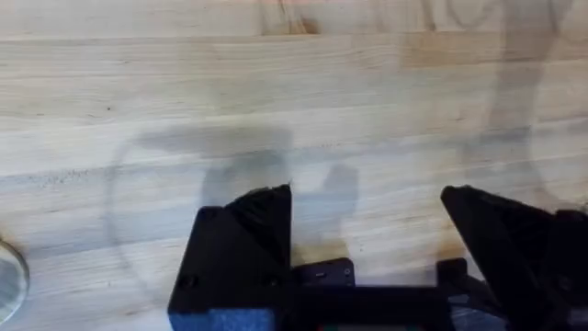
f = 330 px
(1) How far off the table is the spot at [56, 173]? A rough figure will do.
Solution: It's 0mm up.
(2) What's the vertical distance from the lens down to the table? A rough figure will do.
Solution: It's 406mm up.
